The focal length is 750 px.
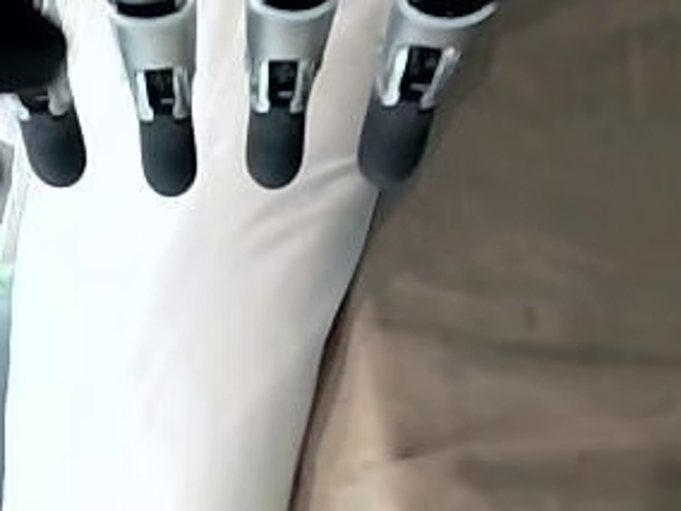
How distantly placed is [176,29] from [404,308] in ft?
0.780

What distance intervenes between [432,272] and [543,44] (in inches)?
6.93

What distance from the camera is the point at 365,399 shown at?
0.349 meters

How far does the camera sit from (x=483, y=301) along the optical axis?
1.251 feet

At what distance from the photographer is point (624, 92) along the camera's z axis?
0.482 metres

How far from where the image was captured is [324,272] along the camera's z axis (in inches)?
14.66

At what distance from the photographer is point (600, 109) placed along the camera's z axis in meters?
0.471

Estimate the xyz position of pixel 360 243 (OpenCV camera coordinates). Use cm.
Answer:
(0.9, -0.5, 37.7)

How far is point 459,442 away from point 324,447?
6.1cm

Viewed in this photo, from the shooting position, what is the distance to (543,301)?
392 mm

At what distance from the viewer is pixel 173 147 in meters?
0.176

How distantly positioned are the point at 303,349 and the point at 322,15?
0.780 feet

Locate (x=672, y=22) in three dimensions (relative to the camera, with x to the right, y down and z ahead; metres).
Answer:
(0.190, -0.136, 0.521)

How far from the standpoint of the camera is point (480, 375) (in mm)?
361

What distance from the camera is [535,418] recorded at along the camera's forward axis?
1.169 feet

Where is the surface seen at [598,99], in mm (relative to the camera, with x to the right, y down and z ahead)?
(137, -85, 473)
